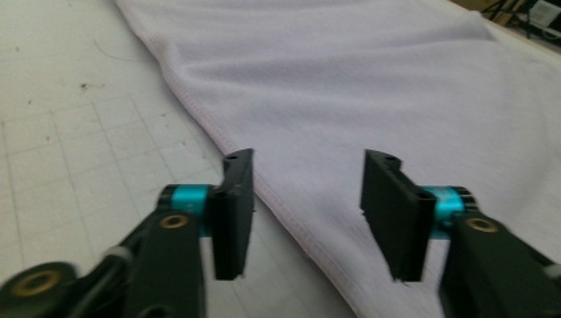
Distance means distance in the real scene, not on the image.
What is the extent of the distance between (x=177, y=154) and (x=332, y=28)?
205 mm

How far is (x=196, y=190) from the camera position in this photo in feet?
0.256

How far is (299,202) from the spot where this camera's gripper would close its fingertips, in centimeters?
3.1

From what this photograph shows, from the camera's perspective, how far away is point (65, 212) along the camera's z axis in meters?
0.117

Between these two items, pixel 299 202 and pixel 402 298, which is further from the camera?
pixel 299 202

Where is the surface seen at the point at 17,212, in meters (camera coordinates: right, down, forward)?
(-0.105, 0.021, 0.114)

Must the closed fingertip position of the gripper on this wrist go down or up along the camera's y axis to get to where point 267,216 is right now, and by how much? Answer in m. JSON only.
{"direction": "down", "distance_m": 0.019}

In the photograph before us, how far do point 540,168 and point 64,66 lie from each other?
31.9cm

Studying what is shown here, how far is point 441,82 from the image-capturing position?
24.7cm

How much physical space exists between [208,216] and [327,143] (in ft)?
0.367

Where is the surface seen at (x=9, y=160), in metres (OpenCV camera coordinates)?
(-0.122, 0.001, 0.128)

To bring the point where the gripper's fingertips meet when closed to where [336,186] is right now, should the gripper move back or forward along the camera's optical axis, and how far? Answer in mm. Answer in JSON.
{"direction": "forward", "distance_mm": 36}

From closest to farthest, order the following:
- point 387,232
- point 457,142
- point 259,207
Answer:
point 387,232
point 259,207
point 457,142

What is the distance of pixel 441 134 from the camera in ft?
0.659

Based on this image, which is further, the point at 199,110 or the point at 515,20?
the point at 515,20

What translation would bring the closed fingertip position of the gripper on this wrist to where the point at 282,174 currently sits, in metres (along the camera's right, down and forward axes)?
(-0.009, 0.001, 0.037)

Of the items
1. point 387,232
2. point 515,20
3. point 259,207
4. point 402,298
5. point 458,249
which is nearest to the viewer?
point 458,249

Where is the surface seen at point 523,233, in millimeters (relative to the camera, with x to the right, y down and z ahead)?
(130, 40, 152)

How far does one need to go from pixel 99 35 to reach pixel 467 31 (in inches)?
14.56

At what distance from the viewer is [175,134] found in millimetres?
157

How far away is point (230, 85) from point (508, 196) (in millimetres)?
189

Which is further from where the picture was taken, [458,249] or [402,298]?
[402,298]

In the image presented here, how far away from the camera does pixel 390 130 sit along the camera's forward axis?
193 millimetres

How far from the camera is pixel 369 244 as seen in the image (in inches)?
4.60

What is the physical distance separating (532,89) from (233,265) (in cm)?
33.8

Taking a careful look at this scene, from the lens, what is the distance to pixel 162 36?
0.215 meters

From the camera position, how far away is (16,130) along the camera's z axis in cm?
14.0
